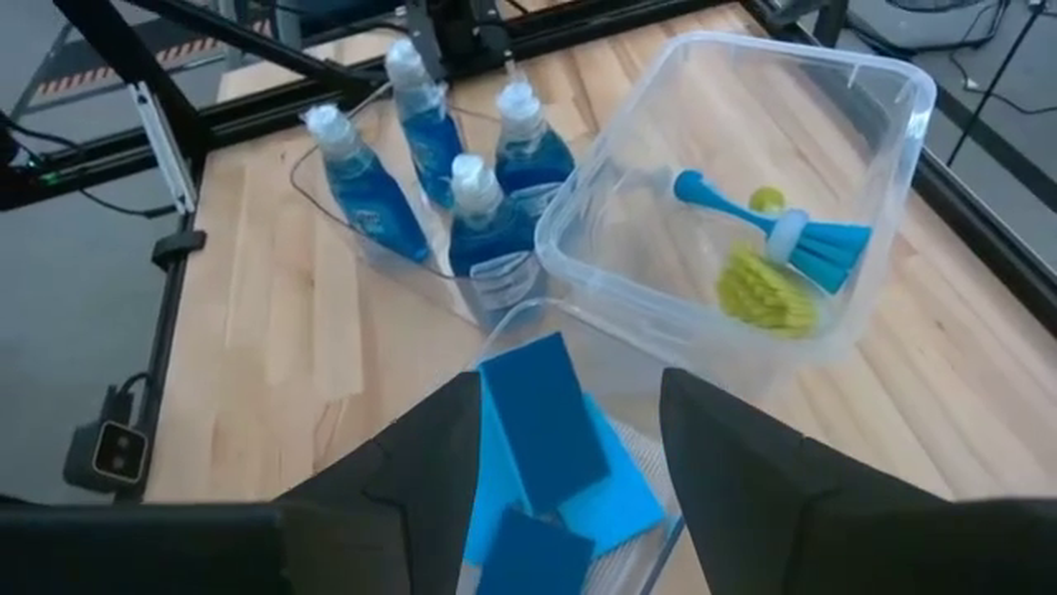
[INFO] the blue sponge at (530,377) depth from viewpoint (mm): 352
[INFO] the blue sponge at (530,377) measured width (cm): 6
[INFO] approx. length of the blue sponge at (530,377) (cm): 10
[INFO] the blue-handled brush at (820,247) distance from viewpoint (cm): 28
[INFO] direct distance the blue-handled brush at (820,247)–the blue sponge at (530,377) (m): 0.18
